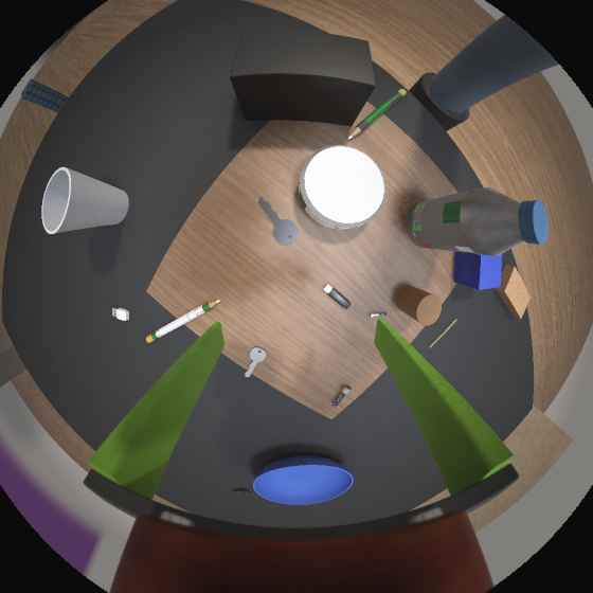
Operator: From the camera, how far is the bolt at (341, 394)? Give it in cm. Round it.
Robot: 27 cm
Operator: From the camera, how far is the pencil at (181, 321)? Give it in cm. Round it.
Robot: 23 cm
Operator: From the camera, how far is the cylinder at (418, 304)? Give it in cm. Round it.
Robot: 20 cm
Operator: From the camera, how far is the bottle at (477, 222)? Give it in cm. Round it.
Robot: 12 cm
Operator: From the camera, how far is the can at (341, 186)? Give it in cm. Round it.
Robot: 18 cm
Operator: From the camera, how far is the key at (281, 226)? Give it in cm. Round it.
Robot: 22 cm
